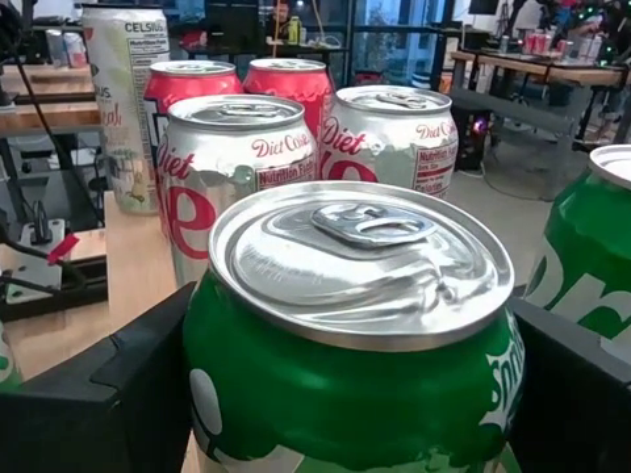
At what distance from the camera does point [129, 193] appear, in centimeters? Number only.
34.3
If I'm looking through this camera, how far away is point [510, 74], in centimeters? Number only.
336.4
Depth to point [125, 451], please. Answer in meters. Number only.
0.063
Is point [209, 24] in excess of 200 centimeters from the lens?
Yes
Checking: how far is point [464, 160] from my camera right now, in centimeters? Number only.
322.3
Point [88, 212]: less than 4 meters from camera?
Yes
